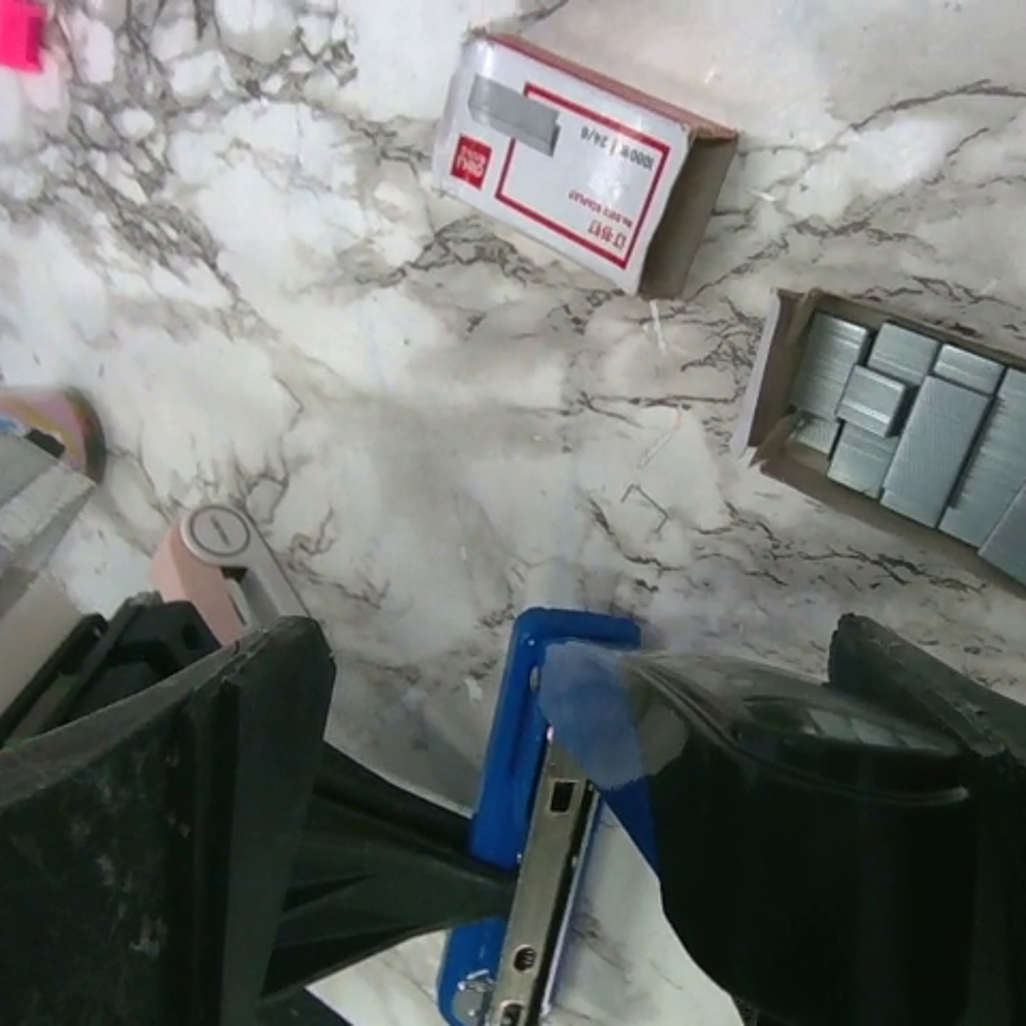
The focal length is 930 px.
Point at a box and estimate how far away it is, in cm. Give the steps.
Location: (593, 165)
Edges: (541, 241), (611, 80)
Span in pixels = sqrt((611 - 541)^2 + (241 - 80)^2) = 176 px
True span ≈ 3.7 cm
Distance = focal length * true span / span in pixels = 930 * 3.7 / 176 = 19.6 cm
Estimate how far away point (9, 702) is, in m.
0.209
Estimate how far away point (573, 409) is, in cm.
23.9
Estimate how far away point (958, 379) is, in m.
0.176
